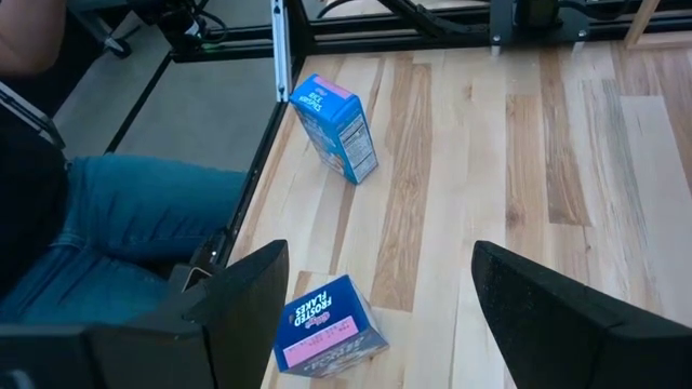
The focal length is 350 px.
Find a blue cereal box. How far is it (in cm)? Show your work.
Pixel: (328, 335)
Edges: (276, 356), (369, 310)
Size in the image = √((369 - 276)² + (356 - 310)²) = 104 px
Actual size ≈ 7.4 cm
Depth = focal length × actual size / size in the image = 350 × 7.4 / 104 = 24.9 cm
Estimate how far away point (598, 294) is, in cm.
7.1
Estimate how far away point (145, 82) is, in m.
2.24
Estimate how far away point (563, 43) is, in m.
0.48
